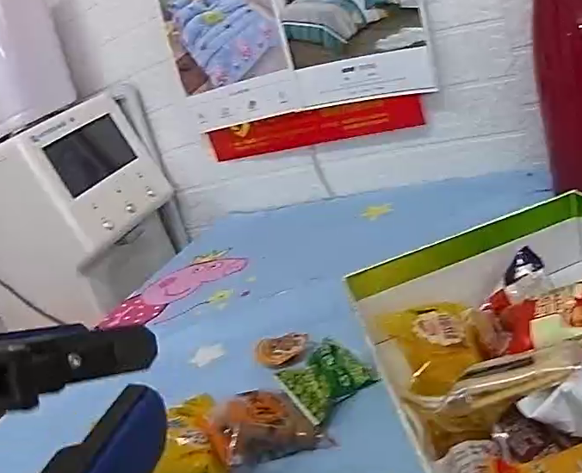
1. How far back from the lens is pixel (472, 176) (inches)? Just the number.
27.5
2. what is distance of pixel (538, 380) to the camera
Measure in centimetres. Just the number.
23.3
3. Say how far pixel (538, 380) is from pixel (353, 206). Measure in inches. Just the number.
20.8
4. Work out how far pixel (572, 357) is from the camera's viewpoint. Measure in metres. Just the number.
0.234
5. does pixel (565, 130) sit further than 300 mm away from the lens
yes
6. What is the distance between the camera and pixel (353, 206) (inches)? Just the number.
29.4
